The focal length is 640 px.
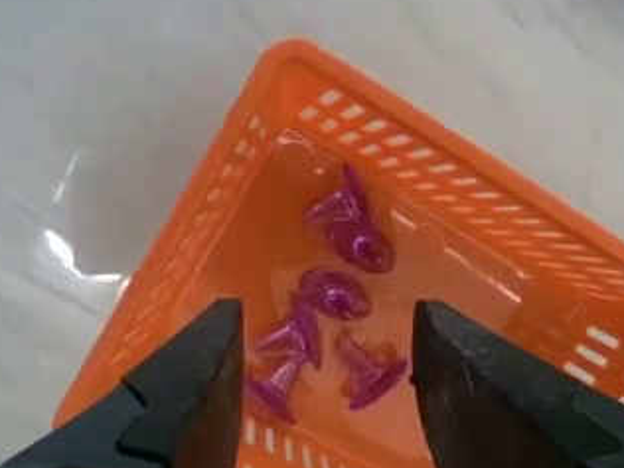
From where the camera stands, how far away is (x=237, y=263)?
0.20 m

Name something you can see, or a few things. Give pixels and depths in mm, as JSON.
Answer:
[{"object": "orange basket", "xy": [583, 340], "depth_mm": 219}]

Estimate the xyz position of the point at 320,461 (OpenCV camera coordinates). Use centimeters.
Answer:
(0.3, 7.3, 20.7)

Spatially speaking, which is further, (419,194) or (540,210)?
(419,194)

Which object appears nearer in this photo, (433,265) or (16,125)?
(16,125)

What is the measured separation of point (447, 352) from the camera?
9.1 centimetres

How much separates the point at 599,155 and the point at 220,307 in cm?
16.6

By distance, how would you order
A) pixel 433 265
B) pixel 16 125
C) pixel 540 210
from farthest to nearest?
pixel 433 265
pixel 16 125
pixel 540 210

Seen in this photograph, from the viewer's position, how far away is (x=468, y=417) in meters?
0.09

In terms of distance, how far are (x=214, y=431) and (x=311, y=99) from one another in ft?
0.36

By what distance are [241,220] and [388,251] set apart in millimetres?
48

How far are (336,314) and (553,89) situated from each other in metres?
0.10

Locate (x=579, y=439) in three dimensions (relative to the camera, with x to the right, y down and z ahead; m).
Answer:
(0.027, 0.021, 0.065)

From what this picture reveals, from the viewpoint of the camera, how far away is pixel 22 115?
0.19m

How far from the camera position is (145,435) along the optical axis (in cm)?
6.2

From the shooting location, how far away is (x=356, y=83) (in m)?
0.15

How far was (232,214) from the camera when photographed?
0.20m

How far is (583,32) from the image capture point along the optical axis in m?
0.21
